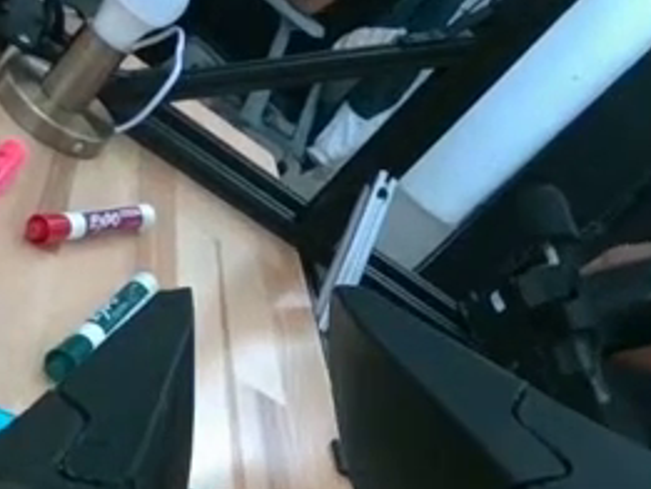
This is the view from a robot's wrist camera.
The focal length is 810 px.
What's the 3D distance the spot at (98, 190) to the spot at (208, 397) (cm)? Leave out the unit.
17.5
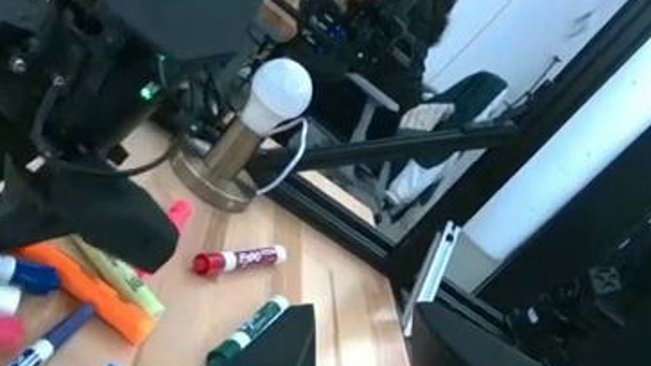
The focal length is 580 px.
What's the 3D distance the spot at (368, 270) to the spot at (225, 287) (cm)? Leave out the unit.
27.7
